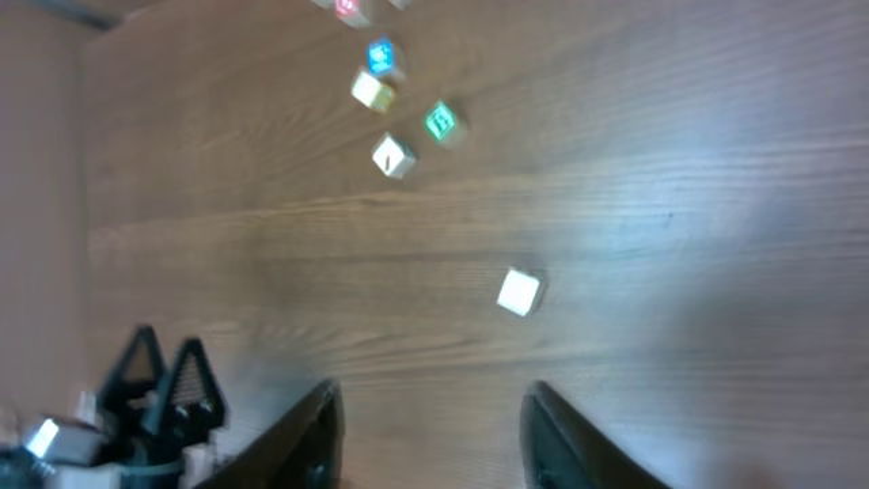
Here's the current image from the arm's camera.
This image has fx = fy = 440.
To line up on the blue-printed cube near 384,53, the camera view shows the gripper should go up.
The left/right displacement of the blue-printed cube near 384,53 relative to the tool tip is 2.1 inches to the left.
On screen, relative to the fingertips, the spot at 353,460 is lower.
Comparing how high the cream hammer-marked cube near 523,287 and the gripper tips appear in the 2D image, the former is higher.
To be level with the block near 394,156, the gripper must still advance 15.4 inches.
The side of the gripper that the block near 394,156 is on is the left.
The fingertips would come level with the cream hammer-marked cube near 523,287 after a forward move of 10.7 inches.
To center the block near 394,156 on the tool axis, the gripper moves 1.6 inches to the left and 1.6 inches down.
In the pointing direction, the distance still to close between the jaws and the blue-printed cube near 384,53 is 17.4 inches.
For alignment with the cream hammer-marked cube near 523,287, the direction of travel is right.
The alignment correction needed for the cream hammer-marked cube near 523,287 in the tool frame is 3.2 inches to the right and 5.1 inches down.
